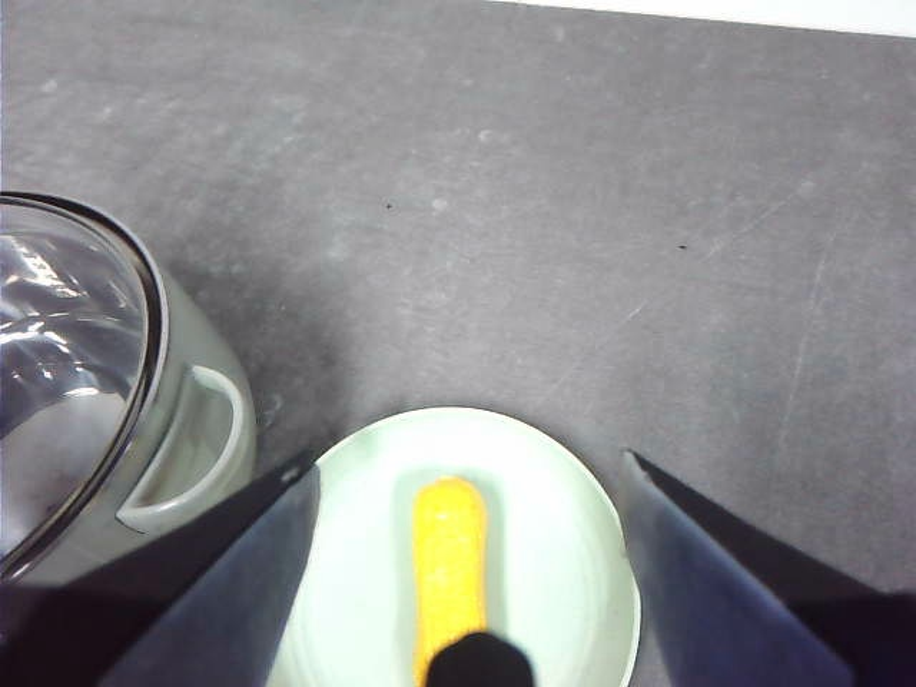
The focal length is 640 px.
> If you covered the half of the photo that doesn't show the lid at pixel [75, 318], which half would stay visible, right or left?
left
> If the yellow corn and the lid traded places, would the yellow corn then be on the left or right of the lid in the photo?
left
